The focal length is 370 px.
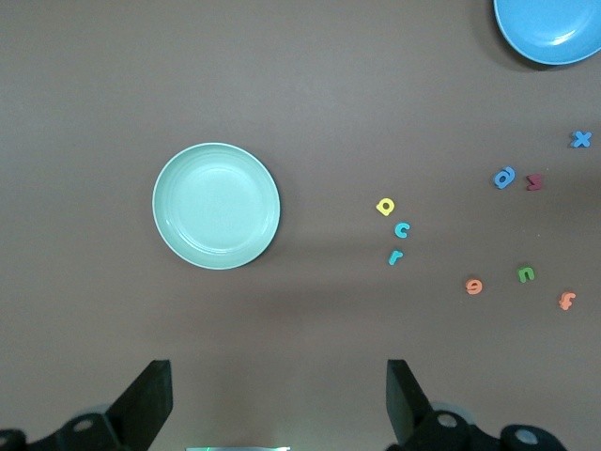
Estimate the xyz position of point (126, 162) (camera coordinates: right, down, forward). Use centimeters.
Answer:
(-28.0, -10.7, 57.3)

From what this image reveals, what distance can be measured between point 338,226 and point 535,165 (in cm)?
32.7

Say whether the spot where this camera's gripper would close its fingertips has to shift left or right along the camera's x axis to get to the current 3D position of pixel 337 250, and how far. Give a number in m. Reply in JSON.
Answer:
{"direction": "right", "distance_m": 0.067}

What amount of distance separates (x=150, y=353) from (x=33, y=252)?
10.20 inches

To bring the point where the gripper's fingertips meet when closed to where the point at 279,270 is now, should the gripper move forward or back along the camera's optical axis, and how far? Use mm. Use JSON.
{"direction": "forward", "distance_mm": 444}

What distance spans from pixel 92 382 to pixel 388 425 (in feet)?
1.784

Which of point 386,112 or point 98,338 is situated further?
point 98,338

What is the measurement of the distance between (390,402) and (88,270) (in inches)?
24.00

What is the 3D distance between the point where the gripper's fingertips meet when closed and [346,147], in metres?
0.453

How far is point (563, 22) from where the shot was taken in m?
0.531

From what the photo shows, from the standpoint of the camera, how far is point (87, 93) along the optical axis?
553mm

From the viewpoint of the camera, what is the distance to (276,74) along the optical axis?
0.547 meters

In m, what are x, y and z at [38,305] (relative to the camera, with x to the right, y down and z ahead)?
(-0.456, 0.131, 0.621)

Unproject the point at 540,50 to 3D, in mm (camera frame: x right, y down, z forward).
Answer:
(350, -265, 533)

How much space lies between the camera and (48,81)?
549 mm

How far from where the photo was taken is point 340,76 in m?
0.548

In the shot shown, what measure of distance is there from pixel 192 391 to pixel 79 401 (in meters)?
0.209

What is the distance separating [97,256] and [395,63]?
569 mm

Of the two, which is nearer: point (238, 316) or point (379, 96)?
point (379, 96)

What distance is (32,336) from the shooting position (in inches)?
24.92

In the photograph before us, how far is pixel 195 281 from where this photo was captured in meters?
0.612

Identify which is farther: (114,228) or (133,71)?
(114,228)

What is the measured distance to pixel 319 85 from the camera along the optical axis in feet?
1.806

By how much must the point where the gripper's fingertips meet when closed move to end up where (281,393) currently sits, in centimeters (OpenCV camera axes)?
(-3.0, 23.3, 49.0)

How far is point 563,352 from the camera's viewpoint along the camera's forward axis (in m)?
0.637
